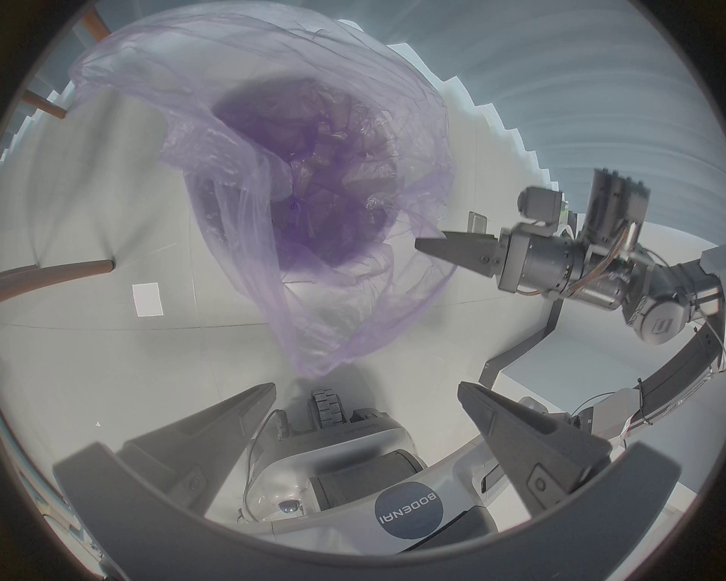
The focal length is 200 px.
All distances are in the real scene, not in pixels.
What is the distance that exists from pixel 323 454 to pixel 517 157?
1.267 meters

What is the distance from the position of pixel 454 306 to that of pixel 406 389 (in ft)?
1.187

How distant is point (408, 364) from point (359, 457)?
37.1 cm

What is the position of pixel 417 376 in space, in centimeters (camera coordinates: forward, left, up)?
(70.2, -20.8, -33.3)

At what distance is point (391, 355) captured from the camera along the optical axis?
608mm

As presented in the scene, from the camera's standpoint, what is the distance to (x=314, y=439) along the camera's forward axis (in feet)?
1.166

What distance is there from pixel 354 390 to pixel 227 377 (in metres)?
0.375

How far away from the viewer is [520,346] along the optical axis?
44.42 inches

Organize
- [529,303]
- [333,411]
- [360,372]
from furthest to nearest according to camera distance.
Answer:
[529,303], [360,372], [333,411]

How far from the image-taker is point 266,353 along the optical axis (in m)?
0.434

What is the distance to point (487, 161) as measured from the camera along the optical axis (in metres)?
0.568

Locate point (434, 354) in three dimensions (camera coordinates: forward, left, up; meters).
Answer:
(0.709, -0.275, -0.248)

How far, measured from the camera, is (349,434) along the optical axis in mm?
373

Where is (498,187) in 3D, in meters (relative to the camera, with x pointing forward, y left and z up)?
(0.626, -0.535, 0.407)

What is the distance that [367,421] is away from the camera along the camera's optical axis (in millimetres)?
416

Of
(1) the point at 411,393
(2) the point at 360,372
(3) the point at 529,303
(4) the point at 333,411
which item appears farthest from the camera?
(3) the point at 529,303

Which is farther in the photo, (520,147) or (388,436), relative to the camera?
(520,147)

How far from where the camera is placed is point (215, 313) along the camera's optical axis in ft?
1.192

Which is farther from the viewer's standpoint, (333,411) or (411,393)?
(411,393)

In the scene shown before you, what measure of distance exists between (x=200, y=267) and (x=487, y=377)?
1.300 meters

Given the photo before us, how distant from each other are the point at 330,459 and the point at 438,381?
1.972ft

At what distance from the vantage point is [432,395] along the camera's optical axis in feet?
2.609

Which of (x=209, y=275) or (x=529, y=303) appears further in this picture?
(x=529, y=303)
